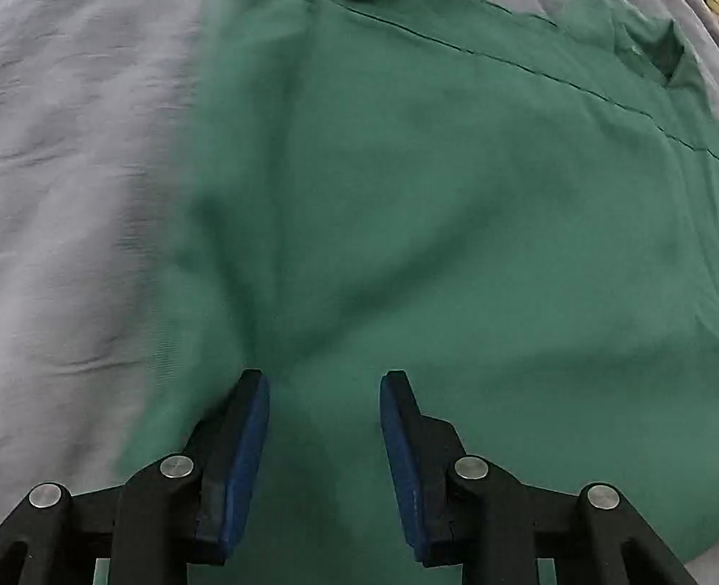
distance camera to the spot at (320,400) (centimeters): 11.9
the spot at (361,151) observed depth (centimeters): 14.3
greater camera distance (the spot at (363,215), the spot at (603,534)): spot at (363,215)
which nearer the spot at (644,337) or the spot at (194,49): spot at (194,49)
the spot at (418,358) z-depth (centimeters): 13.2
